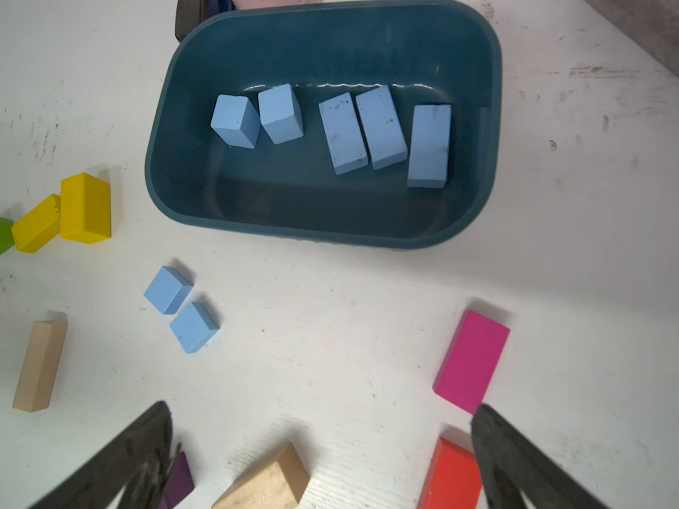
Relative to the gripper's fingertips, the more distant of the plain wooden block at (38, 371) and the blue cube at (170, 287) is the plain wooden block.
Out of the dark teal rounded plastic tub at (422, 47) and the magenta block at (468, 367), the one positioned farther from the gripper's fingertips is the dark teal rounded plastic tub.
